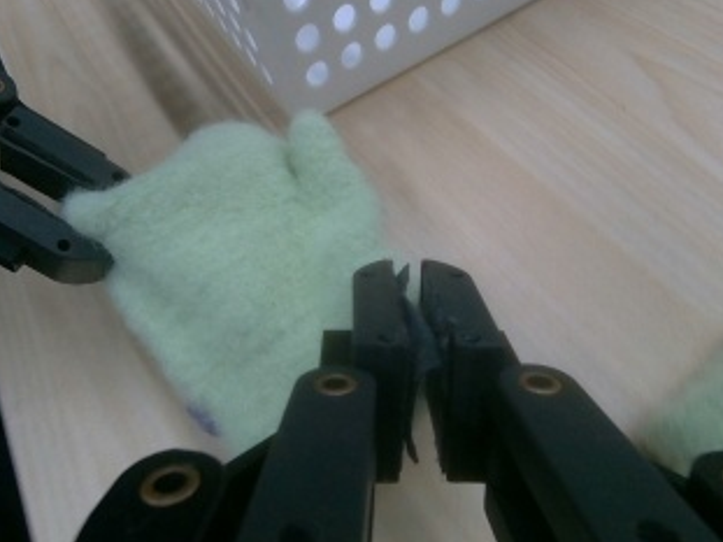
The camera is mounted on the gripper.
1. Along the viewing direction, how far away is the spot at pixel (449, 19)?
197 mm.
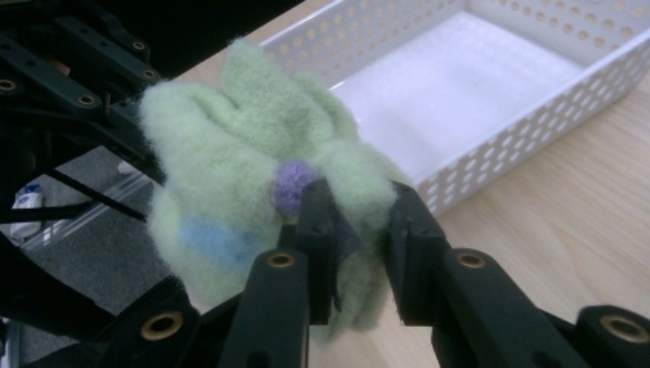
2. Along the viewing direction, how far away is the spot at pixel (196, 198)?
89 mm.
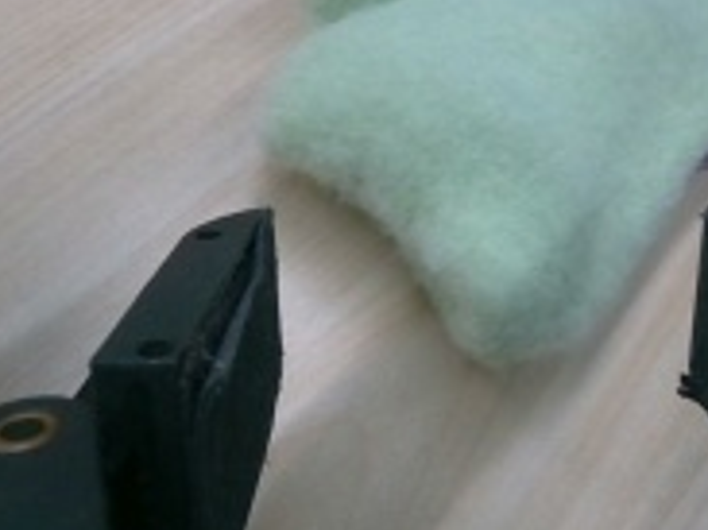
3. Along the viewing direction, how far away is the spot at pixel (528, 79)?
125 mm.
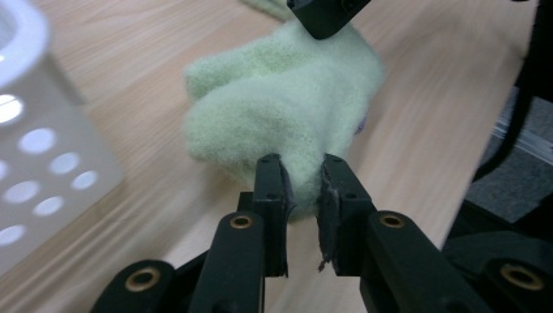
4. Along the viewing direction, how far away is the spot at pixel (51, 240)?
121 mm.
